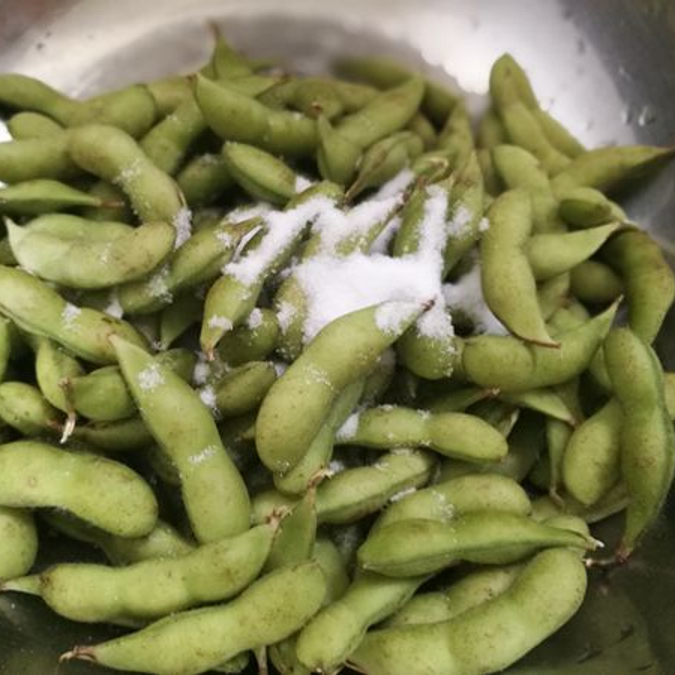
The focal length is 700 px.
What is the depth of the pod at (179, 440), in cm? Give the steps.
Endpoints: (124, 338), (215, 541)
True size ≈ 6.1 cm
Apparent size = √((215 − 124)² + (541 − 338)²) = 222 px
Depth = focal length × true size / apparent size = 700 × 6.1 / 222 = 19.2 cm
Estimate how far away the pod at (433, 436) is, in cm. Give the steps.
Endpoints: (344, 423), (507, 446)
True size ≈ 4.7 cm
Apparent size = √((507 − 344)² + (446 − 423)²) = 165 px
Depth = focal length × true size / apparent size = 700 × 4.7 / 165 = 19.9 cm
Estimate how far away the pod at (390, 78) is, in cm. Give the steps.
Endpoints: (338, 57), (448, 115)
True size ≈ 4.5 cm
Apparent size = √((448 − 338)² + (115 − 57)²) = 124 px
Depth = focal length × true size / apparent size = 700 × 4.5 / 124 = 25.4 cm
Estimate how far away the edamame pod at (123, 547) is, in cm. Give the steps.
Endpoints: (57, 531), (193, 544)
True size ≈ 3.5 cm
Apparent size = √((193 − 57)² + (544 − 531)²) = 137 px
Depth = focal length × true size / apparent size = 700 × 3.5 / 137 = 17.9 cm
